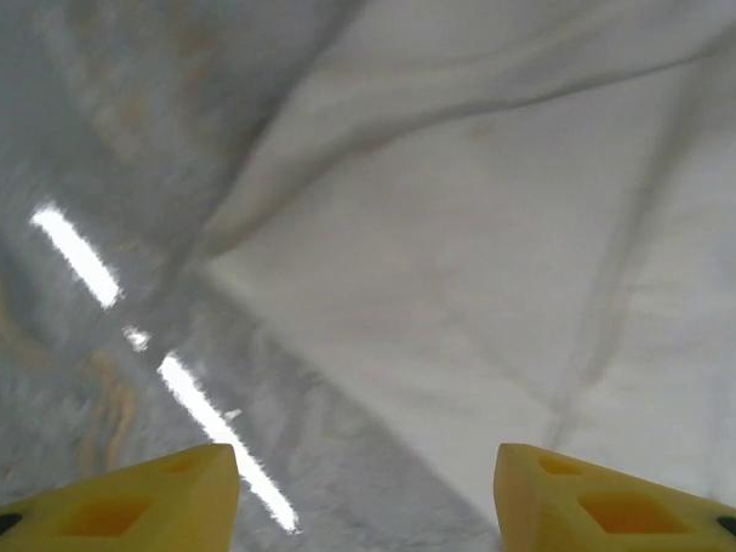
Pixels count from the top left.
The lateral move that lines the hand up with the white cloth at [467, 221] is 3 centimeters right.
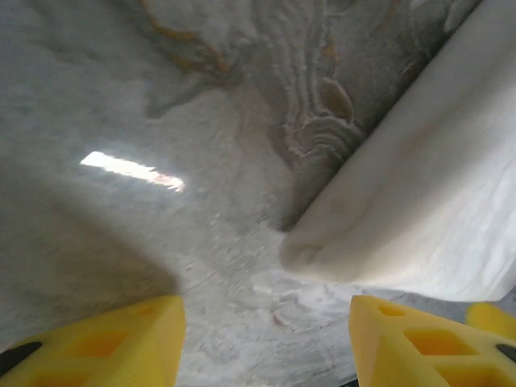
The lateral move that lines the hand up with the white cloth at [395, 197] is 3 centimeters right.
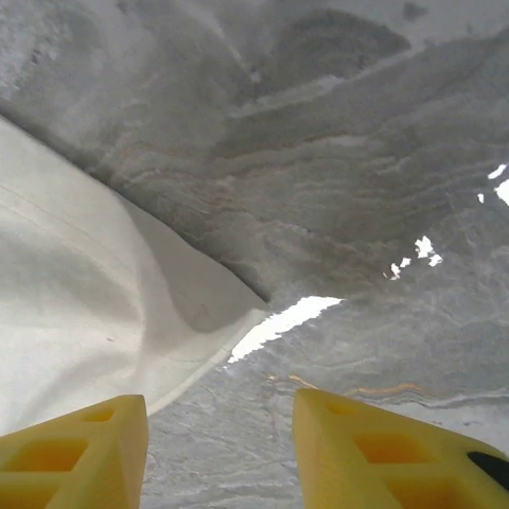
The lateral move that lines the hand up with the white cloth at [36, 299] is 6 centimeters left.
